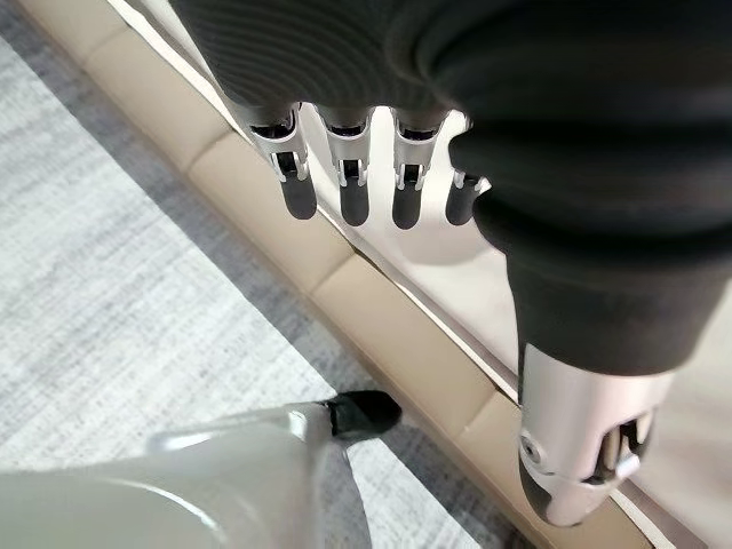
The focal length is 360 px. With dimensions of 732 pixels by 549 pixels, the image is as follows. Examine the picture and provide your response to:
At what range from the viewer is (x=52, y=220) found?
0.64 metres

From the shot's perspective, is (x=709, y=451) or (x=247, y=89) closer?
(x=247, y=89)

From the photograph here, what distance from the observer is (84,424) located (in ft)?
1.76

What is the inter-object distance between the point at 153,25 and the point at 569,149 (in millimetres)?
615

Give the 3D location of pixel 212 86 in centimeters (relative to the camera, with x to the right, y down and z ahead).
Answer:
(-19.2, -25.6, 44.0)

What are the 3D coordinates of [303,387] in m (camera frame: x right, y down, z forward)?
(-0.111, 0.149, 0.592)

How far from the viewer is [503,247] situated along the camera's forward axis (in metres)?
0.06

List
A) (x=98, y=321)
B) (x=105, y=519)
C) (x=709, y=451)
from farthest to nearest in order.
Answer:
(x=98, y=321)
(x=709, y=451)
(x=105, y=519)

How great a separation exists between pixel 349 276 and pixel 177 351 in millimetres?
357

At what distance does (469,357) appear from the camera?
0.38 m

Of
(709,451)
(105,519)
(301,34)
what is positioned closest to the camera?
(301,34)

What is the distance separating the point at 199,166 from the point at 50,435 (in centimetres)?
44.7

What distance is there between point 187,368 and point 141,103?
38.2 centimetres

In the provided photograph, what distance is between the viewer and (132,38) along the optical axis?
47.2cm

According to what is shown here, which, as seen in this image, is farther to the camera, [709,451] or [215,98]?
[215,98]

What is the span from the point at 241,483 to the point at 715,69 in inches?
7.88

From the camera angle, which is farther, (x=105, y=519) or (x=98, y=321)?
(x=98, y=321)

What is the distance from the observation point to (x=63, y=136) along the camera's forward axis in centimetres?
68.6

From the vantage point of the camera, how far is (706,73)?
0.04m

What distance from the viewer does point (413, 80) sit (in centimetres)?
6.3

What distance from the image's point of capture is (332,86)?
7.3cm

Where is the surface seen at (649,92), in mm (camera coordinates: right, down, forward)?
(30, -22, 39)

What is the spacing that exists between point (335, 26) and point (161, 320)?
64.7 cm
